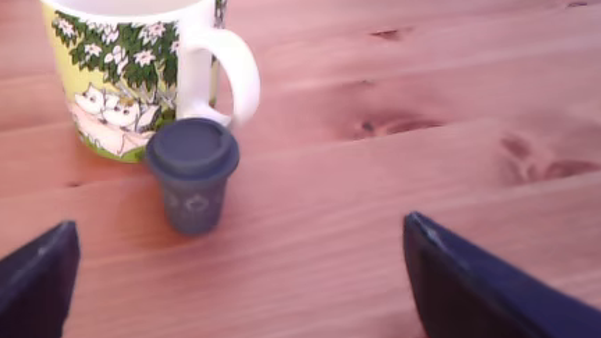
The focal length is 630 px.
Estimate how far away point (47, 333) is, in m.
0.111
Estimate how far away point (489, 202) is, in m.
0.273
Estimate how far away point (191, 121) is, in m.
0.250
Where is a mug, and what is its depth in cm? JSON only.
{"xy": [132, 4], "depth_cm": 31.6}
